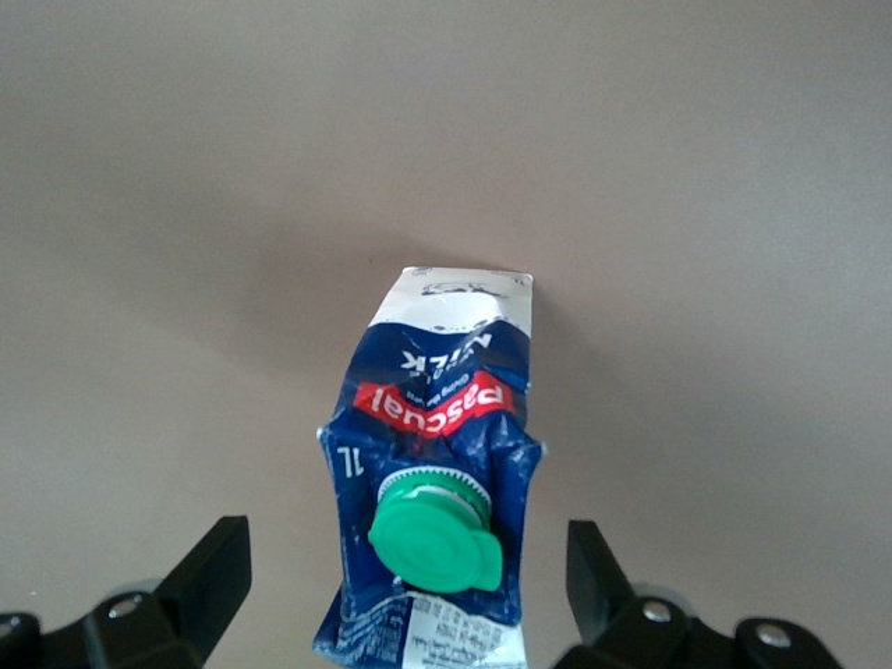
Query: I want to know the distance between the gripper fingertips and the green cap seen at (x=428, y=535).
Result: 3.3 centimetres
